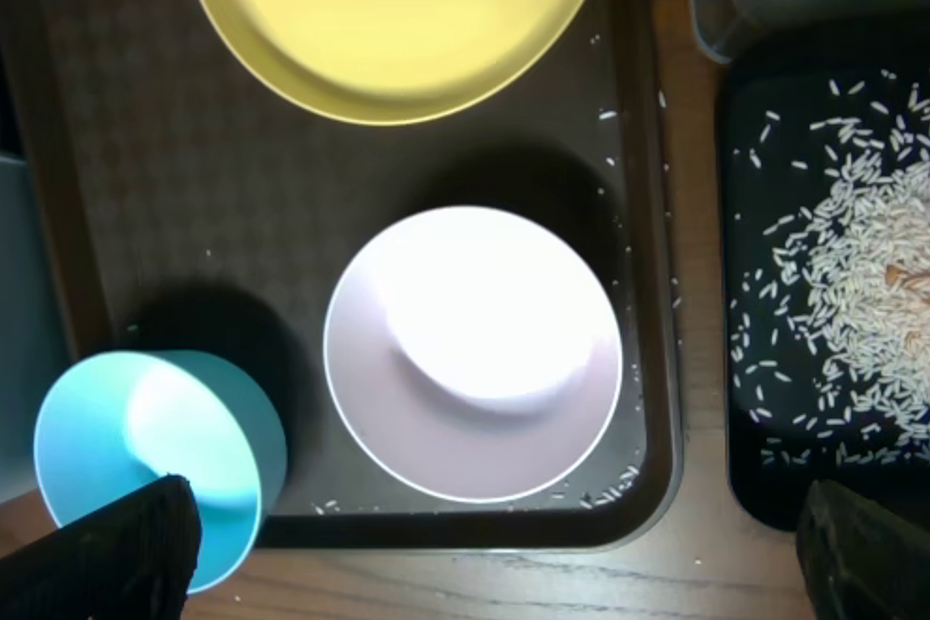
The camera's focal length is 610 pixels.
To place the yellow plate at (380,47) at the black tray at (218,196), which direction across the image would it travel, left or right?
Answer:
left
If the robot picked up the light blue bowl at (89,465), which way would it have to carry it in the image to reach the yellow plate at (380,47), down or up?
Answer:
up
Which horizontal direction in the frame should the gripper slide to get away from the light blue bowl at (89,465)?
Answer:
right
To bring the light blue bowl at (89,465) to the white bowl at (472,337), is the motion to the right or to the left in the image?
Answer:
right
